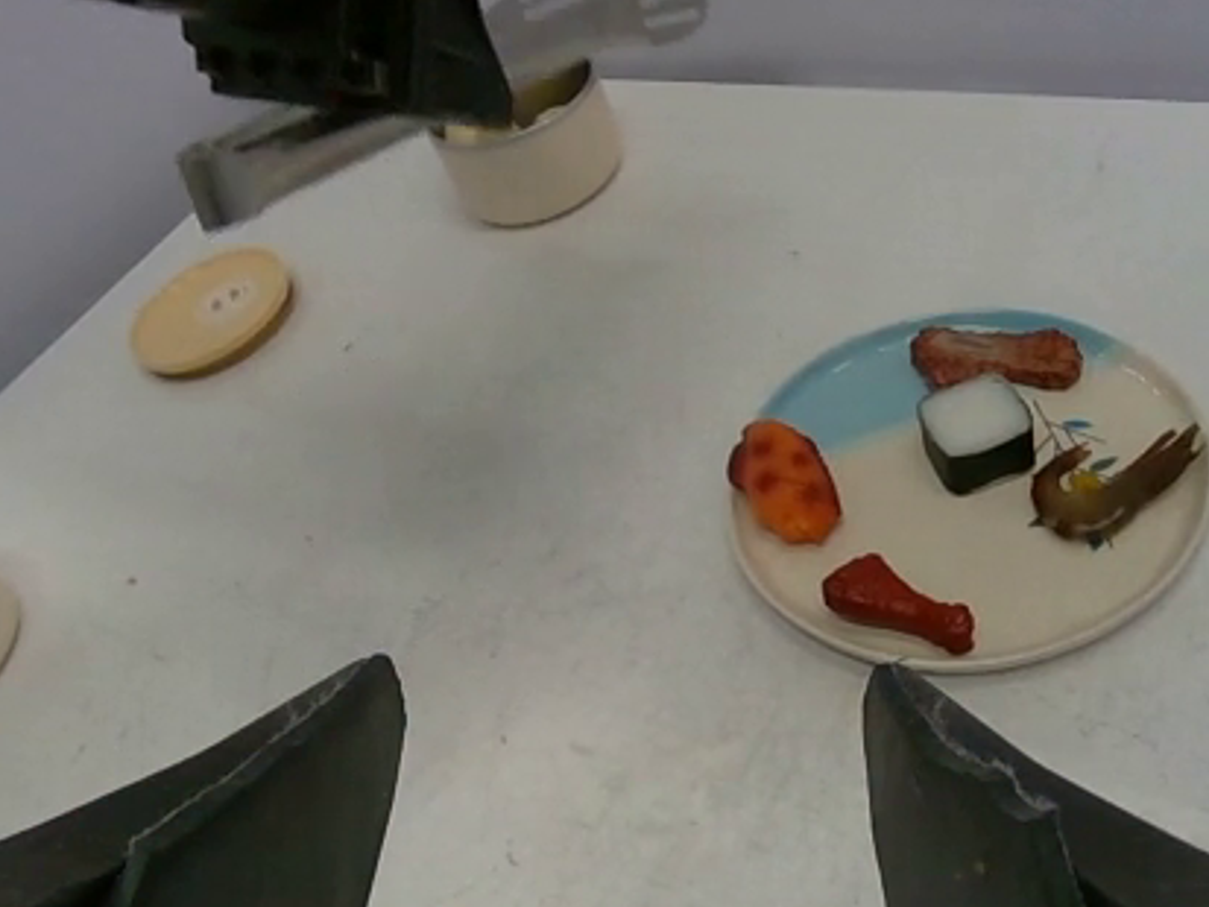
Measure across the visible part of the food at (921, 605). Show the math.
True size ~ 6.0 cm
Edge pixels: (828, 577), (973, 622)
Apparent size = sqrt((973 - 828)**2 + (622 - 577)**2) = 152 px
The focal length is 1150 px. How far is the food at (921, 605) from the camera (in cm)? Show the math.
Distance from the camera = focal length * true size / apparent size = 1150 * 6.0 / 152 = 45.4 cm
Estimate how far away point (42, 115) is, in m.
0.825
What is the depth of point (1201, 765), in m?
0.407
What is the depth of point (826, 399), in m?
0.561
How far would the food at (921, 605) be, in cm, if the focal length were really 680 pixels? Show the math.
Distance from the camera = focal length * true size / apparent size = 680 * 6.0 / 152 = 26.8 cm
